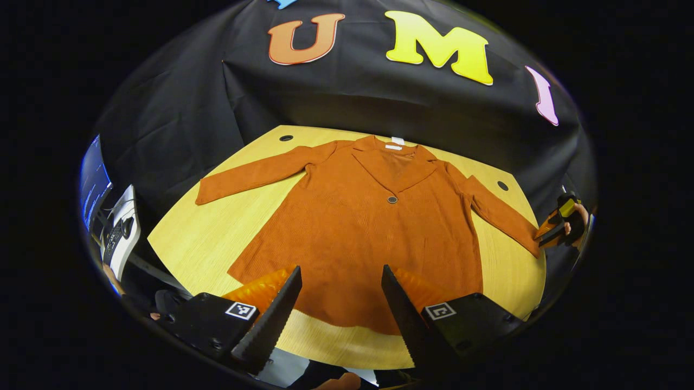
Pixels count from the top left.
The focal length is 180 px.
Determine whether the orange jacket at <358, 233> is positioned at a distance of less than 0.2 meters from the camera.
no
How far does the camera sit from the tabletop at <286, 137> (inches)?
approx. 24.4 inches
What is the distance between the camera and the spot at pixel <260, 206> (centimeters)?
approx. 35.9 centimeters
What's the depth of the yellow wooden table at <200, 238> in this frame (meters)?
approx. 0.274 meters
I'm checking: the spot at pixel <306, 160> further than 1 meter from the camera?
no
